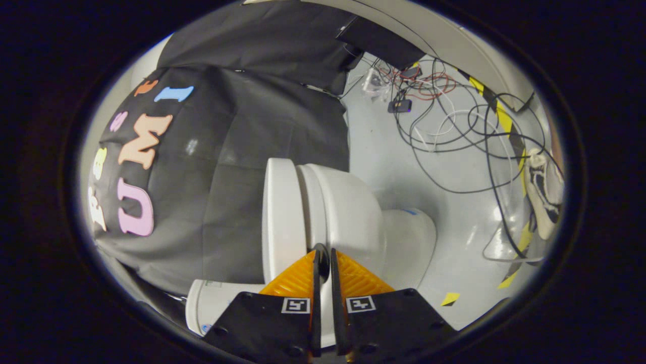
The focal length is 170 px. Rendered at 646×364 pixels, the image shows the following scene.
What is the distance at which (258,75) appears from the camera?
74.4cm

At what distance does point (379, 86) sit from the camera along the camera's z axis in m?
0.54

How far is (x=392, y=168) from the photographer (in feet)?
1.76

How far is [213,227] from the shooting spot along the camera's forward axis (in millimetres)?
552

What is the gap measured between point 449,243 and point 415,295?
0.35 metres

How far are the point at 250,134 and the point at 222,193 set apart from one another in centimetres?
35.0

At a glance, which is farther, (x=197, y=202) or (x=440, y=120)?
(x=197, y=202)

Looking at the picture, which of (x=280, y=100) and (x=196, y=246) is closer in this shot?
(x=196, y=246)

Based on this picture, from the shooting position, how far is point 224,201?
1.970ft

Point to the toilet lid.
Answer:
[282, 217]

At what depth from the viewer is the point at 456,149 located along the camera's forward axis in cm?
29.9

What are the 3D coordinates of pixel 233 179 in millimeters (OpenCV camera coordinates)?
(-402, -47, 636)

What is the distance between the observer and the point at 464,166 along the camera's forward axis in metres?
0.28

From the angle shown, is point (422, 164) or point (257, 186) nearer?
point (422, 164)

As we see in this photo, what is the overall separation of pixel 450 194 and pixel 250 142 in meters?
0.81

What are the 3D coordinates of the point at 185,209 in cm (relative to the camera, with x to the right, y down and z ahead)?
(-59.6, 10.1, 50.5)

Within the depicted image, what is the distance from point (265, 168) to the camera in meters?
0.71
